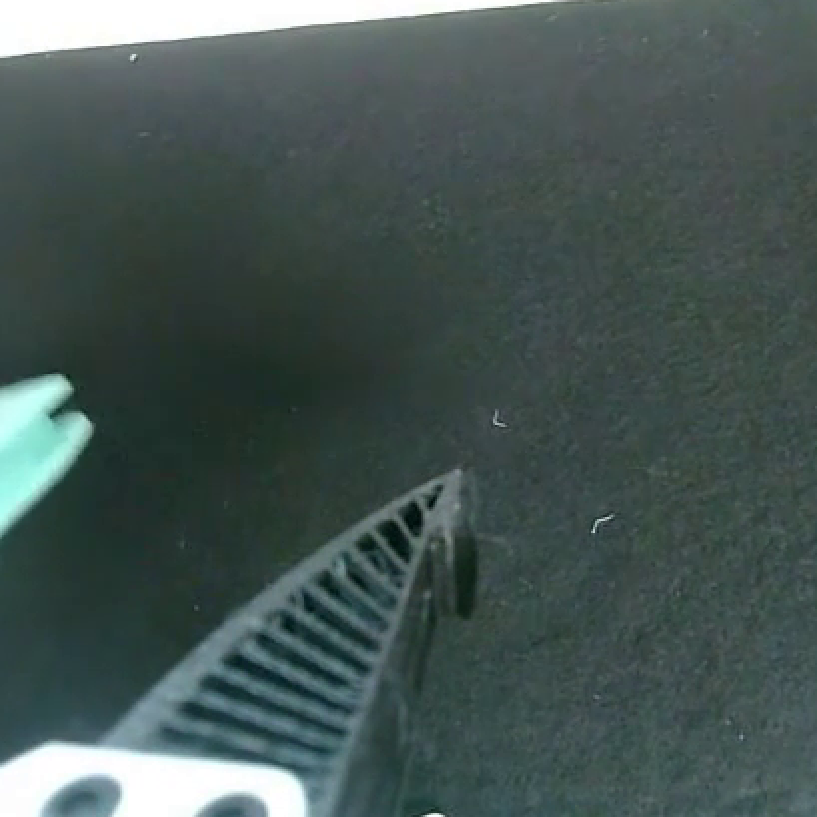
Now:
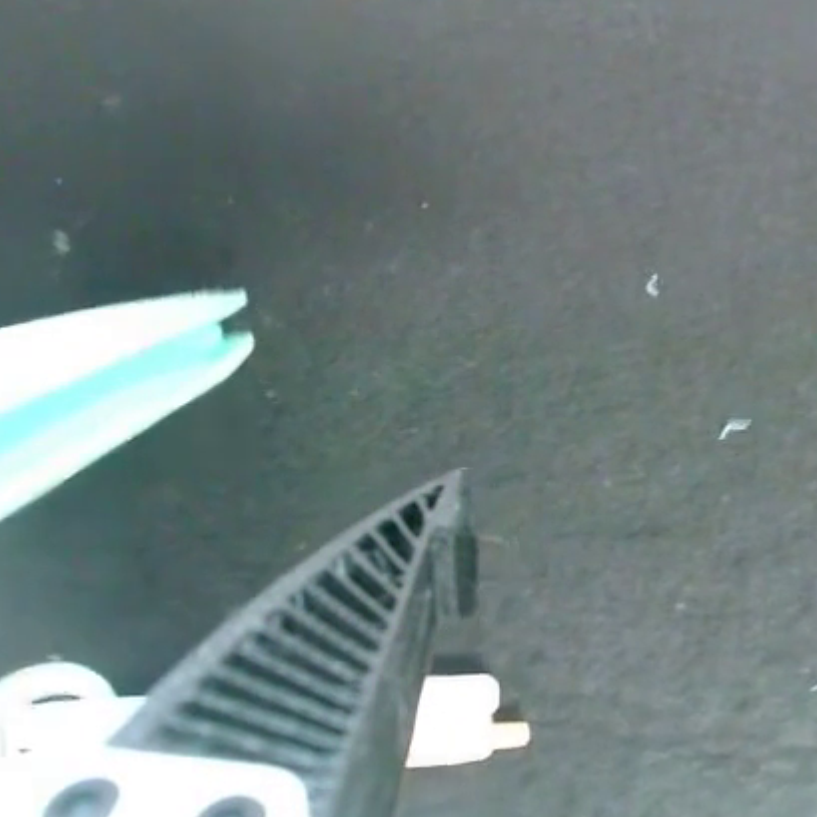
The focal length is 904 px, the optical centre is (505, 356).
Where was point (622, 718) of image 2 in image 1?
[580, 814]
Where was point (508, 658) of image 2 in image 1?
[463, 785]
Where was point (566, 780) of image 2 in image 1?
out of view
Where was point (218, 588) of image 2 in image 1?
hidden
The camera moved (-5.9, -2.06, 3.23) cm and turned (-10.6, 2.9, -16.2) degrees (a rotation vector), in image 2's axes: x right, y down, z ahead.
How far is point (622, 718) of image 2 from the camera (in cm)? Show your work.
Same point in image 1: (580, 814)
Lens distortion: small
Corrected for the turn = (580, 814) rotated by (10.6, -2.9, 16.2) degrees = (432, 618)
Disparity in x = 432 - 622 = -190 px
Pixels from centre = 432 - 505 = -73 px
Depth = (focal length × move right - pixels from centre × move ahead) / disparity = (904 × (-5.9) - (-73) × 3.23) / (-190) = (-5333.6 - (-235.79)) / (-190) = -5097.81 / (-190) = 26.8 cm
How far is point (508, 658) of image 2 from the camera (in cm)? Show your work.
Same point in image 1: (463, 785)
Lens distortion: small
Corrected for the turn = (463, 785) rotated by (10.6, -2.9, 16.2) degrees = (333, 566)
Disparity in x = 333 - 508 = -175 px
Pixels from centre = 333 - 505 = -172 px
Depth = (focal length × move right - pixels from centre × move ahead) / disparity = (904 × (-5.9) - (-172) × 3.23) / (-175) = (-5333.6 - (-555.56)) / (-175) = -4778.04 / (-175) = 27.3 cm
